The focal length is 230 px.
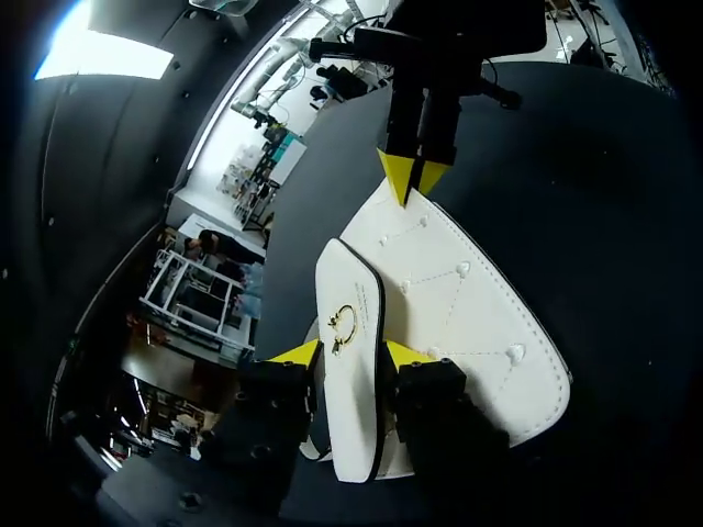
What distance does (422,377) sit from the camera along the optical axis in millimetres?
70

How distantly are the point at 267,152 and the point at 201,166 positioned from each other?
75.63 inches

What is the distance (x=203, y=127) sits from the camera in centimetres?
384.1

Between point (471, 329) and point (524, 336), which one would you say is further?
point (471, 329)

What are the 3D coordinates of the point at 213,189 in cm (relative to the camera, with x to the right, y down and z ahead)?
(-347.2, -180.3, 492.8)

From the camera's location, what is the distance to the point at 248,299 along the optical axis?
3042mm

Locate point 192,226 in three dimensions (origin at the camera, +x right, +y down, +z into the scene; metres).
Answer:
(-3.456, -0.745, 4.179)

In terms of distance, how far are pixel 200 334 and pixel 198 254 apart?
184.4 cm

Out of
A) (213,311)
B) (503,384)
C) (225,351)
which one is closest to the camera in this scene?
(503,384)

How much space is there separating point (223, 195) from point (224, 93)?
2570mm

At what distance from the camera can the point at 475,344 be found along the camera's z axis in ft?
0.263

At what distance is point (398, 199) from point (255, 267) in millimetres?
3946

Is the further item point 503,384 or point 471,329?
point 471,329

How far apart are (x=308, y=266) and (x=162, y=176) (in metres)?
6.033

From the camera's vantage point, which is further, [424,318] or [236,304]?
[236,304]

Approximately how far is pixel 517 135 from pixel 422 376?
0.705 ft

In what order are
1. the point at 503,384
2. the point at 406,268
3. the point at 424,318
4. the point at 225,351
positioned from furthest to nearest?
the point at 225,351, the point at 406,268, the point at 424,318, the point at 503,384

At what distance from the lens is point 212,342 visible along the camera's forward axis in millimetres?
2677

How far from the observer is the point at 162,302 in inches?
101.67

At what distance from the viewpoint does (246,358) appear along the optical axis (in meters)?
3.114

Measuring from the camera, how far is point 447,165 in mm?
140

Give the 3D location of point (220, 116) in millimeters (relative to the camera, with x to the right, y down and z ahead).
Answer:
(-3083, -3386, 4046)

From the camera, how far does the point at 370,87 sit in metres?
3.936
